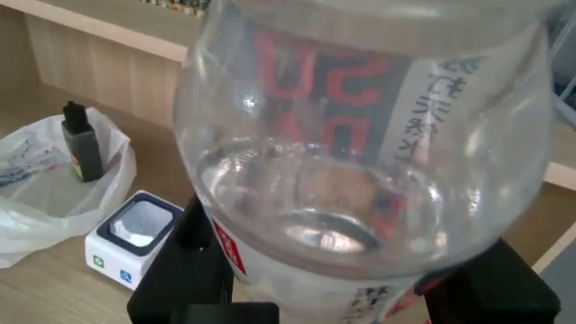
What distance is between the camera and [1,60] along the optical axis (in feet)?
2.44

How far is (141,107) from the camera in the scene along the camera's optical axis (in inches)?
30.35

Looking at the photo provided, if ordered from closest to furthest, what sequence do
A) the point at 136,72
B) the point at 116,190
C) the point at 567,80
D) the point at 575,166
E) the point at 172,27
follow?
the point at 575,166 < the point at 116,190 < the point at 172,27 < the point at 136,72 < the point at 567,80

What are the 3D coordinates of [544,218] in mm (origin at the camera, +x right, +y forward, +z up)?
(388, 482, -85)

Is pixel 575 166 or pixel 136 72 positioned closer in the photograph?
pixel 575 166

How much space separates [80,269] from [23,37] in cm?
65.6

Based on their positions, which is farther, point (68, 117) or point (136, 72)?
point (136, 72)

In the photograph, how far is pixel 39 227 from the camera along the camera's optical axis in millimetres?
404

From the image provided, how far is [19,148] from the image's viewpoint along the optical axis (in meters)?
0.58

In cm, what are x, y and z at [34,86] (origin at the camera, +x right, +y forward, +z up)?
(-64.7, 81.5, 19.3)

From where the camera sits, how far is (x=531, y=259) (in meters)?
0.48

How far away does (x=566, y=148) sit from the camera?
1.439ft

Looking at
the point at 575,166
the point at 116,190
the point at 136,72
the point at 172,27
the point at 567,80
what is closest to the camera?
the point at 575,166

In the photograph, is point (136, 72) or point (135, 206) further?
point (136, 72)

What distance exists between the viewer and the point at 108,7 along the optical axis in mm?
596

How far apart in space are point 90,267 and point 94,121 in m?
0.26

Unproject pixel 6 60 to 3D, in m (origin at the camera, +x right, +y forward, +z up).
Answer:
(-0.662, 0.752, 0.239)

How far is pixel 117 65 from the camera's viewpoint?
738 mm

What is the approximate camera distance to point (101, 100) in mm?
804

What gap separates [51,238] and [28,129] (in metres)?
0.27

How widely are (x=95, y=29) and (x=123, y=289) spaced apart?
0.41 m

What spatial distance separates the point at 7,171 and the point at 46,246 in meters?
0.20

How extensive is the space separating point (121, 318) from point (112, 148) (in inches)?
11.79
